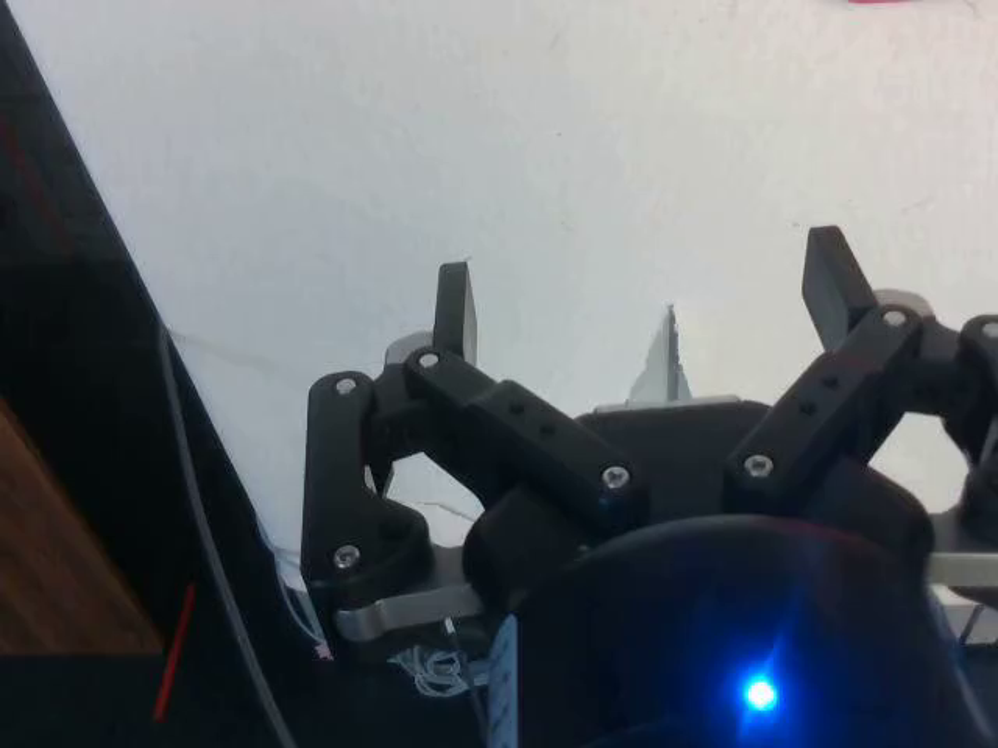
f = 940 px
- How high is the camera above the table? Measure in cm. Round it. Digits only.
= 52
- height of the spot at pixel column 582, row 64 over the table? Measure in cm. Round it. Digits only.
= 0
